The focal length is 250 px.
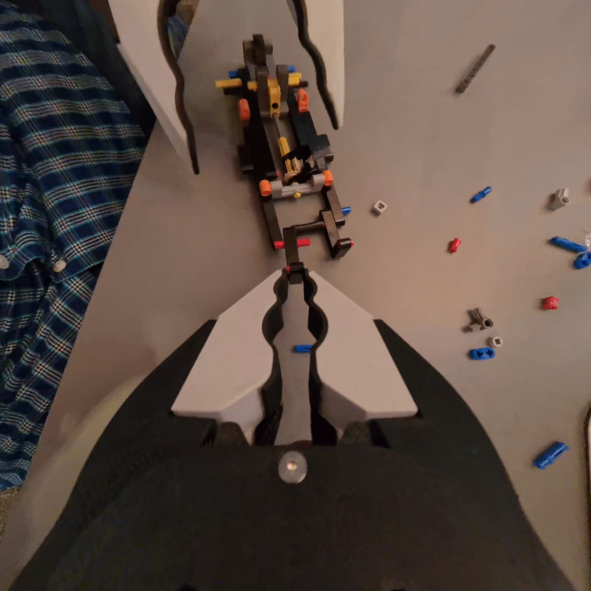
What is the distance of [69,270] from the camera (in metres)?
0.199

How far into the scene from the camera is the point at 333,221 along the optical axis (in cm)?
18.4

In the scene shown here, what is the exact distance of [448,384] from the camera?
2.79 inches

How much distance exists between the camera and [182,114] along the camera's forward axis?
144mm

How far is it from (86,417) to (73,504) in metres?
0.149

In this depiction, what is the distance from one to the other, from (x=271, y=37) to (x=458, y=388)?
1.095 ft

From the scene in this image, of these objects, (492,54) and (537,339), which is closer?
(537,339)

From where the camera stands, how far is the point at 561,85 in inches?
9.01

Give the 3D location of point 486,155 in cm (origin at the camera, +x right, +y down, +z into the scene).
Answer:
(16.3, -11.9, 21.1)

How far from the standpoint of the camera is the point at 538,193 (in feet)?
0.675

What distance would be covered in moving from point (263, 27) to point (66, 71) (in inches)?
6.82

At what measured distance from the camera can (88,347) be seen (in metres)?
0.167

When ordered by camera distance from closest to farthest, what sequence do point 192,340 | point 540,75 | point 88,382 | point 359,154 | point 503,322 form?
point 192,340, point 88,382, point 503,322, point 359,154, point 540,75

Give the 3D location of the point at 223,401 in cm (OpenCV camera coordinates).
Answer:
(-1.9, 2.8, 6.5)

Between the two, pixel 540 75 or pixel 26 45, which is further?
pixel 540 75

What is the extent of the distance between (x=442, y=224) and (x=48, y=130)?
0.318 meters

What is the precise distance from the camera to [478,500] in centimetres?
4.8

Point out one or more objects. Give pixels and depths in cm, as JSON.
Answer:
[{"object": "small grey block", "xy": [379, 207], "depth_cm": 19.7}]
